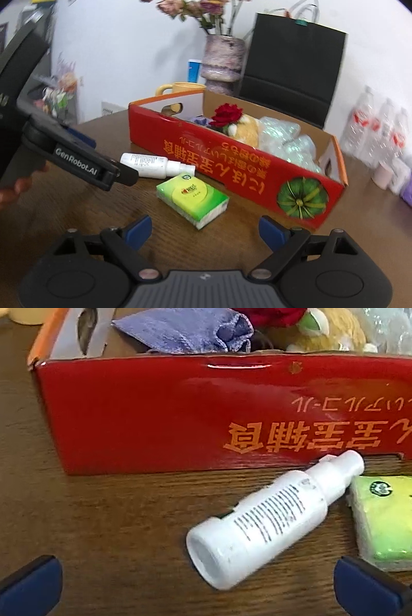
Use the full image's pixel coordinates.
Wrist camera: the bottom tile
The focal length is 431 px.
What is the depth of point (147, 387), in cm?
18.4
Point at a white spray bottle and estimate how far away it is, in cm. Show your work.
Pixel: (272, 519)
Edges: (263, 487), (296, 542)
Apparent span = sqrt((296 - 263)^2 + (542 - 487)^2) = 64 px
Actual span ≈ 2.7 cm
Distance = focal length * actual span / apparent span = 431 * 2.7 / 64 = 18.2 cm
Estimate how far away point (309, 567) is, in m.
0.18
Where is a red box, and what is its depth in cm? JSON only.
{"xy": [295, 418], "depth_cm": 20.4}
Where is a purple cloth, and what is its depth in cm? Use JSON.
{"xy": [185, 332], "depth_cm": 29.3}
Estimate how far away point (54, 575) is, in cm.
12.8
